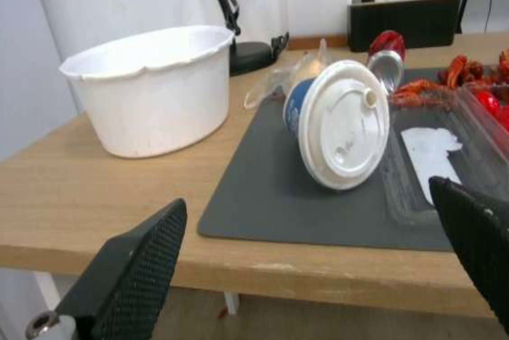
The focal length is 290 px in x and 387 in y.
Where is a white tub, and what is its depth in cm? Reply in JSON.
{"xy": [152, 89], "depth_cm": 34.3}
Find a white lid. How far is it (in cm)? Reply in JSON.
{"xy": [345, 122], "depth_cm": 26.0}
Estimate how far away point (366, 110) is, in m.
0.263
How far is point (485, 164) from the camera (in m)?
0.277
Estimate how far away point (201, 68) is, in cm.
36.8
